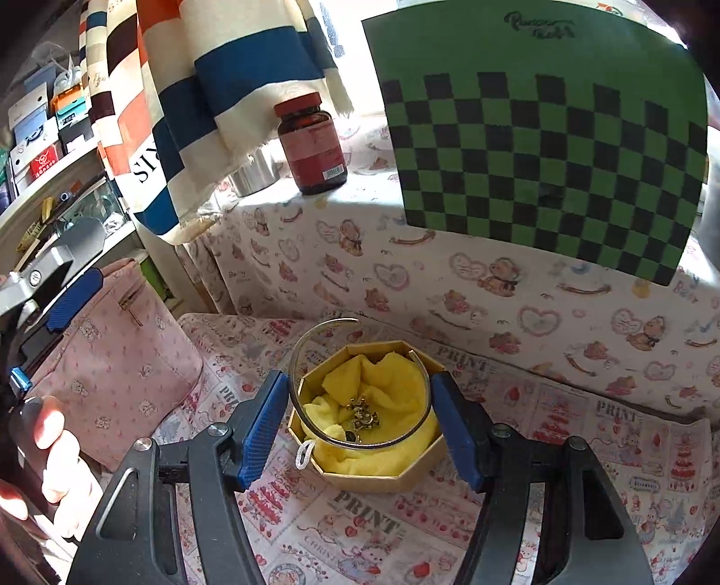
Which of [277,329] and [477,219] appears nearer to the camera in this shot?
[477,219]

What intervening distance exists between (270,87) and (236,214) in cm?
18.7

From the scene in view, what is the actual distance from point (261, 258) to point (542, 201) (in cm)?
34.3

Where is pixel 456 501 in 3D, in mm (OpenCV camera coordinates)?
(70, 144, 154)

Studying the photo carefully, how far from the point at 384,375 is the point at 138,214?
491 mm

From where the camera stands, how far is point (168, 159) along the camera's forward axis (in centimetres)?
20.5

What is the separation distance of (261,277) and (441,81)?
0.367m

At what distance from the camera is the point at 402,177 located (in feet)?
0.484

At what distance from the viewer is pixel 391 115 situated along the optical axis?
0.122m

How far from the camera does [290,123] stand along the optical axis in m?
0.218

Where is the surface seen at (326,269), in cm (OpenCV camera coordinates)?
(-3.6, -3.7, 29.9)

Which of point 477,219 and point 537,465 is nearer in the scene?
point 537,465

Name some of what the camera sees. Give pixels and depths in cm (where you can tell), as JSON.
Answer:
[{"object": "gold octagonal cardboard box", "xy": [373, 482], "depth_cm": 15.0}, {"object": "thin silver open bangle", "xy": [315, 335]}]

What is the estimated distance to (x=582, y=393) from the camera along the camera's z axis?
0.608 ft

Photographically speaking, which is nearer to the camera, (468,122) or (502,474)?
(502,474)

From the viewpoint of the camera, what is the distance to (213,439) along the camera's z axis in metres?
0.068

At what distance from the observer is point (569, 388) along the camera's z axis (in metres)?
0.194

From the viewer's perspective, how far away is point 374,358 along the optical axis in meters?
0.242
